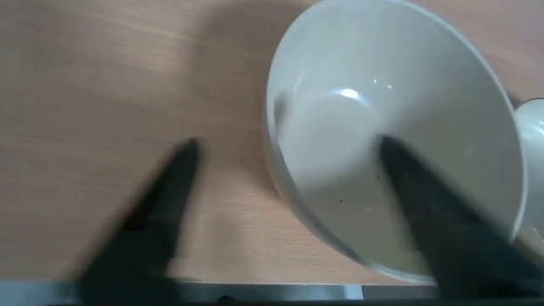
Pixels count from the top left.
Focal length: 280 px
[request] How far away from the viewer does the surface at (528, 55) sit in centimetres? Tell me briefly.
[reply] 25.1cm.
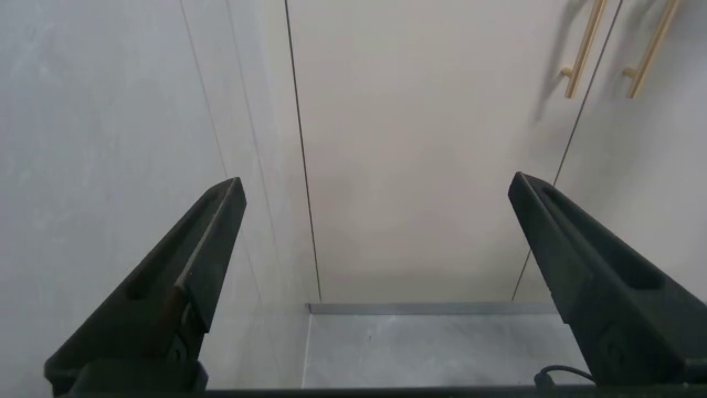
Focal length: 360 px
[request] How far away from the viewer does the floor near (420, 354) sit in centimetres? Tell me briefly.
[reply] 79.4cm.
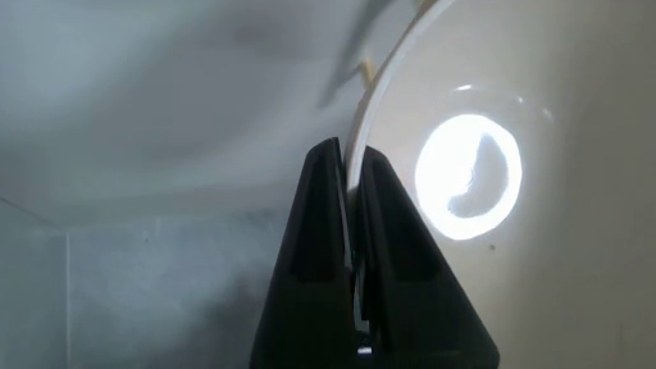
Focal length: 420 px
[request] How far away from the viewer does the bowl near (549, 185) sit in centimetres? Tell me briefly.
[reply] 16.0cm.
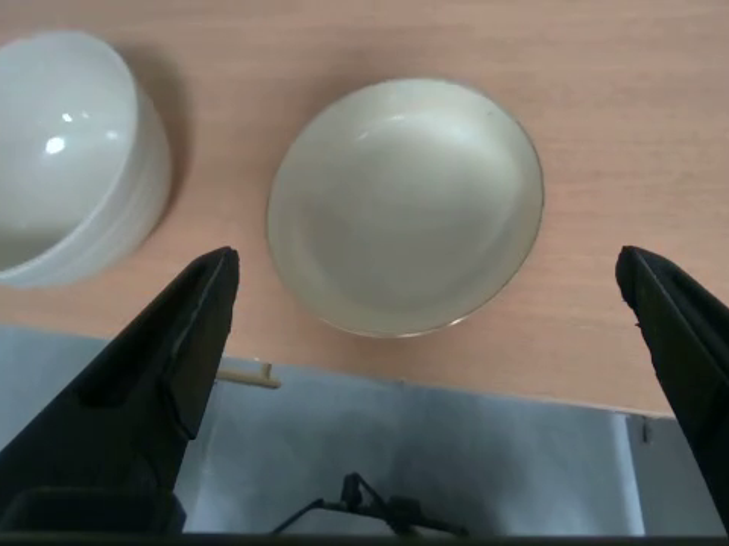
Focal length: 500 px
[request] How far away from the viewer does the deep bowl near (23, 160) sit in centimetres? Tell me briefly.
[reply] 32.7cm.
